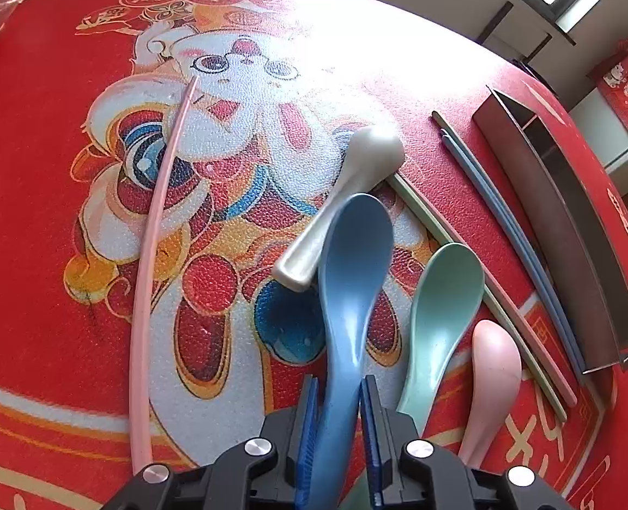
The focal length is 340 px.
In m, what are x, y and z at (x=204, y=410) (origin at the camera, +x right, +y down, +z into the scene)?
(-0.042, 0.056, 0.110)

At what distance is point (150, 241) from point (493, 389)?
17.1 cm

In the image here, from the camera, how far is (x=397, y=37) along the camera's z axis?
35.4 centimetres

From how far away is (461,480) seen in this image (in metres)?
0.056

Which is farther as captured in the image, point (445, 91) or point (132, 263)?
point (445, 91)

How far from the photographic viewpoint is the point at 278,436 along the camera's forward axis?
82mm

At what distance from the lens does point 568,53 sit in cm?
117.3

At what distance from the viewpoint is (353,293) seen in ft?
0.443

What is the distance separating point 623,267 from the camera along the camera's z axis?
31.7 centimetres

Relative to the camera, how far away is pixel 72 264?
11.8cm

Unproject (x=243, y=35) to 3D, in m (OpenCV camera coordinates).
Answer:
(-0.064, -0.193, 0.243)

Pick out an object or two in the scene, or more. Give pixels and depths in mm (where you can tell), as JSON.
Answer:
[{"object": "blue spoon", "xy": [352, 284], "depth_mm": 136}, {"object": "red tablecloth", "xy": [13, 262]}, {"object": "metal tray", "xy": [574, 241], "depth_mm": 198}]

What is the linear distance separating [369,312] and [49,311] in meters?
0.136

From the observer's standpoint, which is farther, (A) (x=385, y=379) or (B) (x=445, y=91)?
(B) (x=445, y=91)

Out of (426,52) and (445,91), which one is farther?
(426,52)

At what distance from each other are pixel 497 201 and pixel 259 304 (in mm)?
195

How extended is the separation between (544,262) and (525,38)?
163.9 centimetres

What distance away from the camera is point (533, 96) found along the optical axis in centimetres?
48.8
